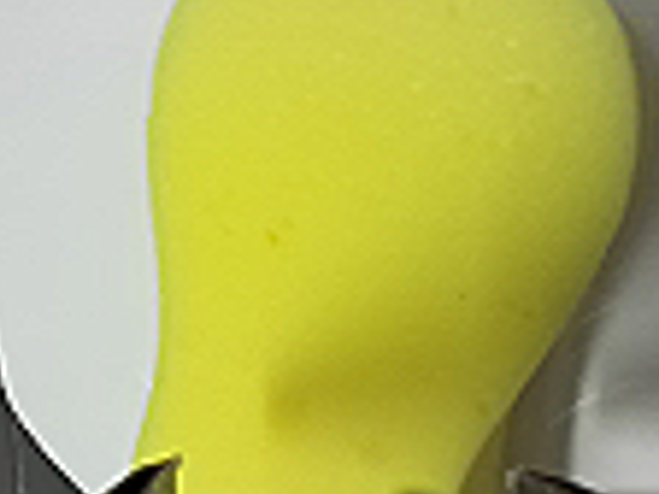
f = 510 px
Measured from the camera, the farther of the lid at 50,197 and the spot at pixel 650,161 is the lid at 50,197.
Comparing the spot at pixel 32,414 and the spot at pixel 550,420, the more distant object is the spot at pixel 32,414.
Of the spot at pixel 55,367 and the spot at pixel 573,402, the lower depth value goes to the spot at pixel 573,402.
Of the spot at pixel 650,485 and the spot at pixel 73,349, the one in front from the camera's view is the spot at pixel 650,485.
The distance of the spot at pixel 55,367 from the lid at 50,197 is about 11.7 centimetres.
